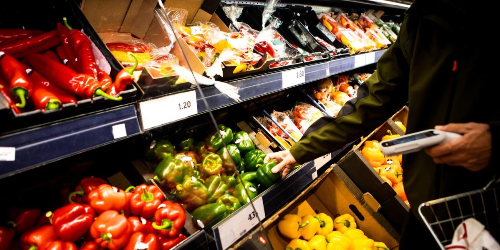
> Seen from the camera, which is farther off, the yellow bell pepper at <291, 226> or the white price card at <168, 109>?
The yellow bell pepper
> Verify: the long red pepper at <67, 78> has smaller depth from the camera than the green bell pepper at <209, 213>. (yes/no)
Yes
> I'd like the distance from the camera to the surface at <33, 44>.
24.2 inches
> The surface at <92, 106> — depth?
19.8 inches
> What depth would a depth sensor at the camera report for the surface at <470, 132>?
18.4 inches
